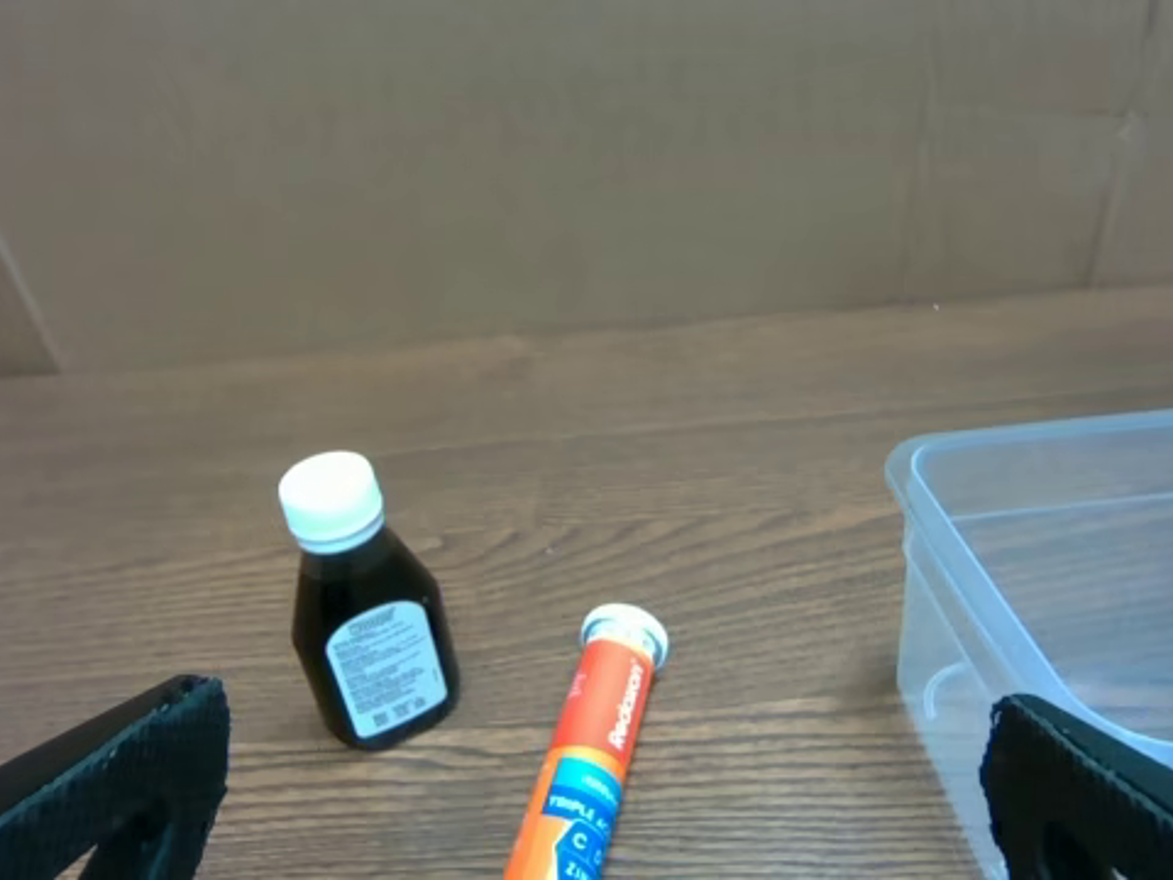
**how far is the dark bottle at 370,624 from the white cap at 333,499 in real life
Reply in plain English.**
They're about 0.046 m apart.

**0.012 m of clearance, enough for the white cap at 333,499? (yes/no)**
no

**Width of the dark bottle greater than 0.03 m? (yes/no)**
yes

